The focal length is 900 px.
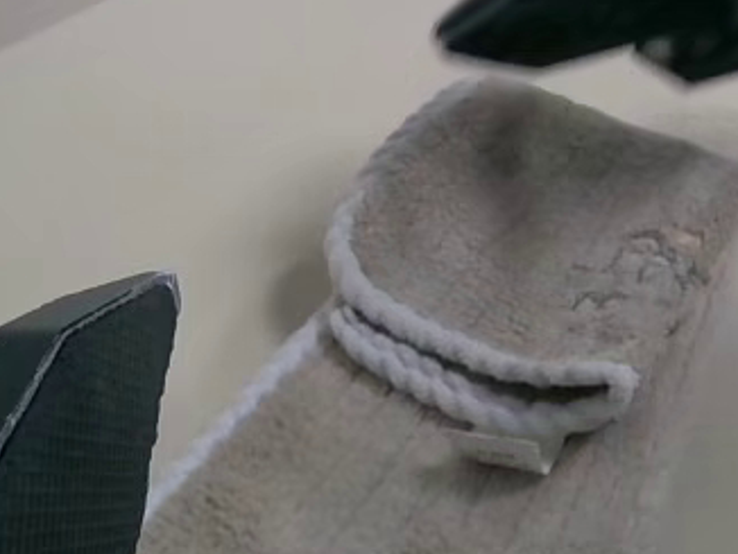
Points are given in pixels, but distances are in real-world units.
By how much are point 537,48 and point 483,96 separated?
68 millimetres

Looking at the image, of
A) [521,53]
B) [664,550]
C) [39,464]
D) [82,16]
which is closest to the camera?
[39,464]

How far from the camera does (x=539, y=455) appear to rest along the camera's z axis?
231 mm

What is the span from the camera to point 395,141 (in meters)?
0.318

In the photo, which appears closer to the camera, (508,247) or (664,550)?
(664,550)

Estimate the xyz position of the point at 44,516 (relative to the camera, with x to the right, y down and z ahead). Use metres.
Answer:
(-0.025, 0.018, 0.070)

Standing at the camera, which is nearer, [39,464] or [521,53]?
[39,464]

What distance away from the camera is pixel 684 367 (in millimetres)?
257

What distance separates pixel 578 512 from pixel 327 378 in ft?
0.264

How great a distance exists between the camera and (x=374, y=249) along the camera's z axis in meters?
0.295

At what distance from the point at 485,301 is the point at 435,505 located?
0.260ft

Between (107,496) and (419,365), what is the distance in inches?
7.11

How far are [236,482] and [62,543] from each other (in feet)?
0.526

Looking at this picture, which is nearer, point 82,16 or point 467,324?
point 467,324

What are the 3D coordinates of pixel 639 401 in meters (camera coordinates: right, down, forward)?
(0.075, 0.034, 0.247)

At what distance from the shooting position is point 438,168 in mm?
314

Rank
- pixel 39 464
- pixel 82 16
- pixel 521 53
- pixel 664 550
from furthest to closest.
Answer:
pixel 82 16 > pixel 521 53 > pixel 664 550 > pixel 39 464

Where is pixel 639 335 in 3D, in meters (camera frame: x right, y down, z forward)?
(0.082, 0.018, 0.268)

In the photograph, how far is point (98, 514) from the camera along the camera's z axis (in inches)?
3.13

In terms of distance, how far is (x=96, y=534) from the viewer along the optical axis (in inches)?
3.10

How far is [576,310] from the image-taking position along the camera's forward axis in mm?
277

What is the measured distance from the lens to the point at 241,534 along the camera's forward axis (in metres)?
0.217

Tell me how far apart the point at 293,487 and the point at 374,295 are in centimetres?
6.8
